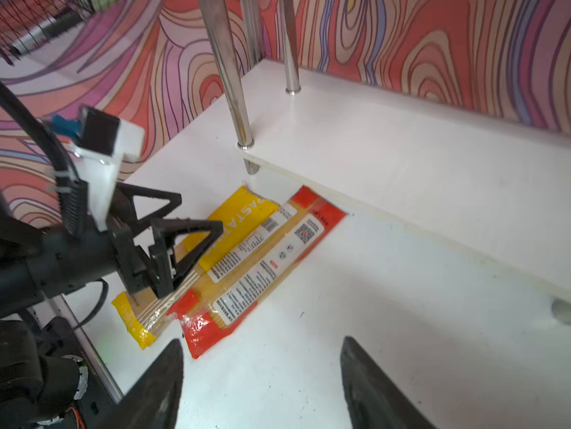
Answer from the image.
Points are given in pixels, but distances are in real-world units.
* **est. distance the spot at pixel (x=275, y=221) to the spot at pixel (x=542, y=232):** 31.1 cm.
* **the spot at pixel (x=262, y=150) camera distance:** 40.5 cm.
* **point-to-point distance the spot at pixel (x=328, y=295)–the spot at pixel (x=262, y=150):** 23.7 cm.
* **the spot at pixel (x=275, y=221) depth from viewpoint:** 37.4 cm.
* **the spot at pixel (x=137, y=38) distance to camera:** 45.4 cm.
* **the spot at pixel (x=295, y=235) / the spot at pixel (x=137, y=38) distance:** 48.9 cm.
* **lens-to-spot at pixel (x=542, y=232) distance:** 30.4 cm.
